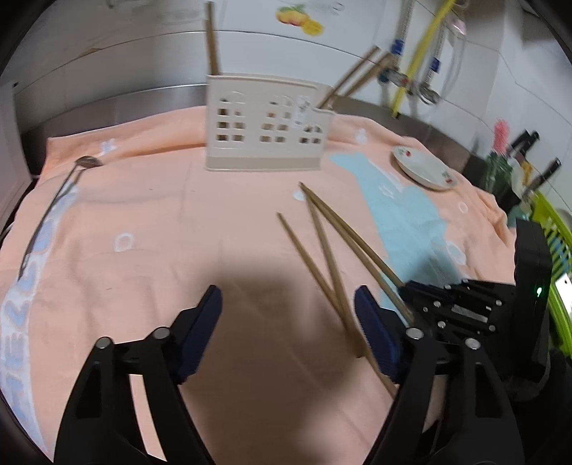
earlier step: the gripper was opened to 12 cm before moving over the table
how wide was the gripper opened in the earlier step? 12 cm
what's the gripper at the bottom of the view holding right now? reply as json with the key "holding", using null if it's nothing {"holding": null}
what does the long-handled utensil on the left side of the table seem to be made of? metal, by the look of it
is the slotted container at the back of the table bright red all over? no, the slotted container is white.
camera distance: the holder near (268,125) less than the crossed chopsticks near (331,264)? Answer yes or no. No
